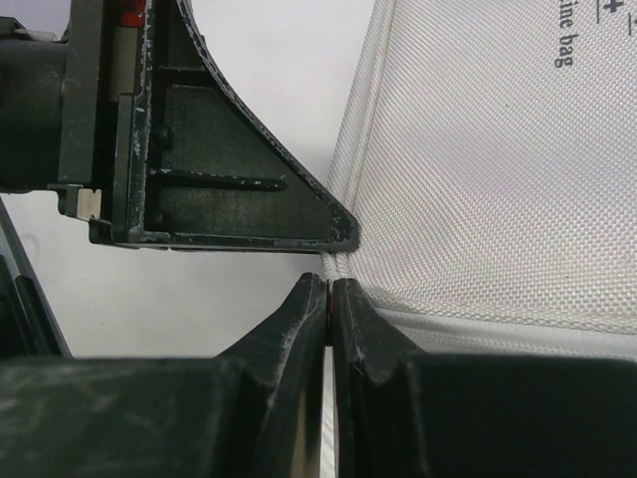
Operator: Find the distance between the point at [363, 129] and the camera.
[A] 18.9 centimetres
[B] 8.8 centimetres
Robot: A
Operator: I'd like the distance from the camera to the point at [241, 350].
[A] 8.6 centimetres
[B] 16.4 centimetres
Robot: A
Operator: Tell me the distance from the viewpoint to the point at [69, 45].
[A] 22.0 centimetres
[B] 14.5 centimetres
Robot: B
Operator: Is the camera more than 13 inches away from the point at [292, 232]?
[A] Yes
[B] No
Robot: B
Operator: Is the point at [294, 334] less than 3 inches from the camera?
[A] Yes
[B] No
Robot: B
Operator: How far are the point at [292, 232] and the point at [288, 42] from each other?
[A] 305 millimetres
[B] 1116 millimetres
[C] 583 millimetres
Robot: A
